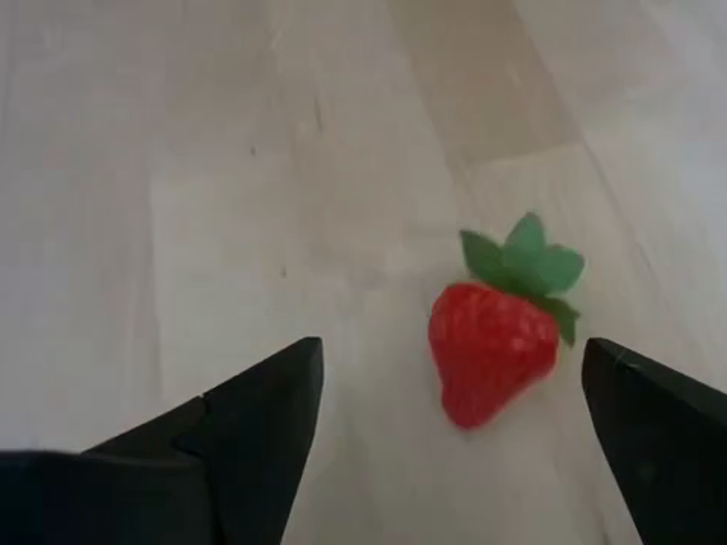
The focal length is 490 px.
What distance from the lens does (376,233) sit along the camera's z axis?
148 millimetres

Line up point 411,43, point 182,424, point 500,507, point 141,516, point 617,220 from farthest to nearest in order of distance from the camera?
point 411,43, point 617,220, point 500,507, point 182,424, point 141,516

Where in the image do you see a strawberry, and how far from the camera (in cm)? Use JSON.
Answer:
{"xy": [491, 348], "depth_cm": 10.5}

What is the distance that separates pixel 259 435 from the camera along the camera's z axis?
2.95 inches

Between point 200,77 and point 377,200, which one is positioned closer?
point 377,200

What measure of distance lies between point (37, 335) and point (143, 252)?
0.035 metres

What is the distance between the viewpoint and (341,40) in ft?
0.621

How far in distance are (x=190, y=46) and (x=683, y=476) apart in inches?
8.18

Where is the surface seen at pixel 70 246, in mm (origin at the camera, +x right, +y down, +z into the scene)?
(-89, -8, 158)

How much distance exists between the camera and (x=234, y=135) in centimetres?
17.2

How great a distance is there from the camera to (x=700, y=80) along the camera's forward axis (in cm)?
16.2

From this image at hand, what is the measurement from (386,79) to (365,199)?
5.3 cm

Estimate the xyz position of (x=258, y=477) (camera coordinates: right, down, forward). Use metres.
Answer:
(-0.016, 0.031, 0.075)

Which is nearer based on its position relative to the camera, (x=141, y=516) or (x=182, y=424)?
(x=141, y=516)

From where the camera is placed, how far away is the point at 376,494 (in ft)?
0.376

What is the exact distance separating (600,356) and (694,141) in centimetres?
10.4

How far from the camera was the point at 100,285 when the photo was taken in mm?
150

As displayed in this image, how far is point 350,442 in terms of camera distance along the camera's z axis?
0.121 m
